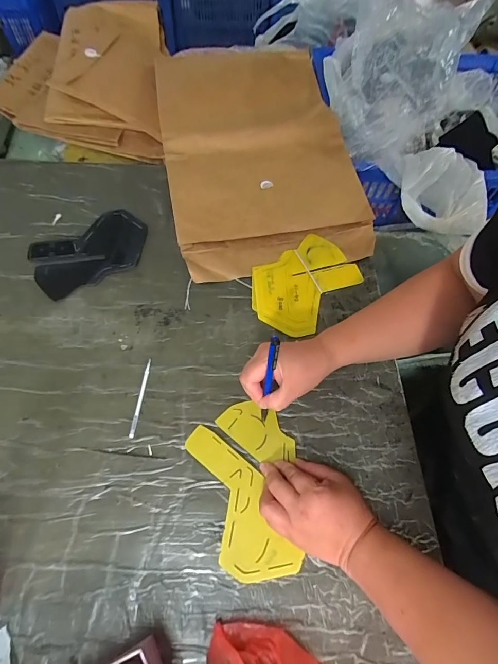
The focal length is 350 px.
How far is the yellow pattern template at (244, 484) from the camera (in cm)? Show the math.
Edge pixels: (231, 405), (281, 577)
Actual size across the line of sight: about 22.0 cm
Apparent size = sqrt((281 - 231)^2 + (577 - 405)^2) = 179 px
Distance = focal length * actual size / apparent size = 350 * 22.0 / 179 = 43.0 cm
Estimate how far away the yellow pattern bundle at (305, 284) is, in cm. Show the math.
Edge pixels: (335, 245), (263, 323)
Actual size across the line of sight: about 17.4 cm
Apparent size = sqrt((335 - 263)^2 + (323 - 245)^2) = 106 px
Distance = focal length * actual size / apparent size = 350 * 17.4 / 106 = 57.5 cm
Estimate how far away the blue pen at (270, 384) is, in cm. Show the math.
Edge pixels: (271, 337), (265, 419)
Actual size across the line of sight: about 10.0 cm
Apparent size = sqrt((271 - 265)^2 + (419 - 337)^2) = 82 px
Distance = focal length * actual size / apparent size = 350 * 10.0 / 82 = 42.7 cm
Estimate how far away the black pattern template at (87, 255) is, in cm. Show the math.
Edge pixels: (34, 277), (148, 229)
Actual size across the line of sight: about 20.7 cm
Apparent size = sqrt((148 - 34)^2 + (277 - 229)^2) = 124 px
Distance = focal length * actual size / apparent size = 350 * 20.7 / 124 = 58.4 cm
